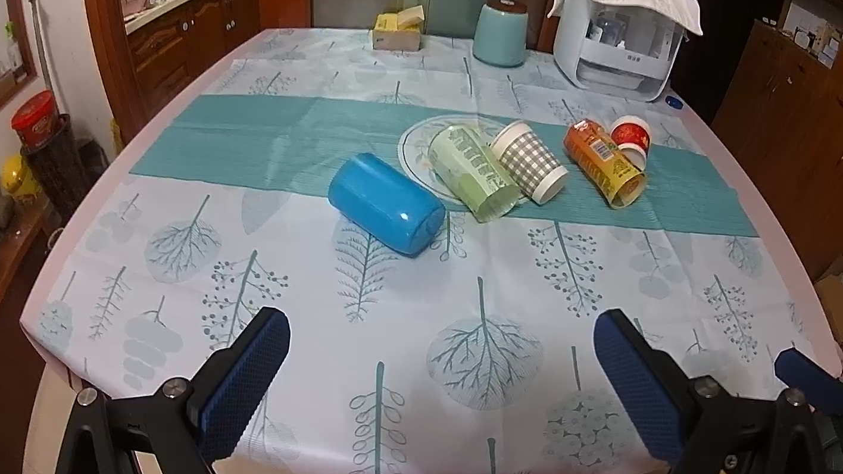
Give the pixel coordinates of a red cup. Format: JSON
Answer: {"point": [629, 134]}
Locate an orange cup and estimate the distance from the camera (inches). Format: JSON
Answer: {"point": [603, 162], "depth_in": 21.6}
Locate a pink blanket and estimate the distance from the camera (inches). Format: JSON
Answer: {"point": null, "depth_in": null}
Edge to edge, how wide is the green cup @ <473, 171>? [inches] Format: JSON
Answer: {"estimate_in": 3.0}
